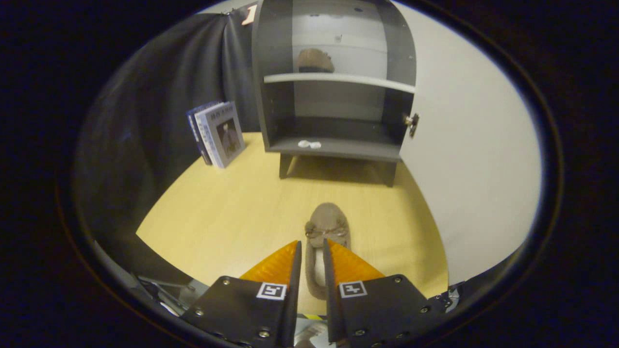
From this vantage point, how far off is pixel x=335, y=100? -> About 22.5 in.
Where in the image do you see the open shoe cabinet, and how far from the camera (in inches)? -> x=338, y=145, 16.0 in
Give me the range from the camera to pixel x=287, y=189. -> Maybe 17.6 in.
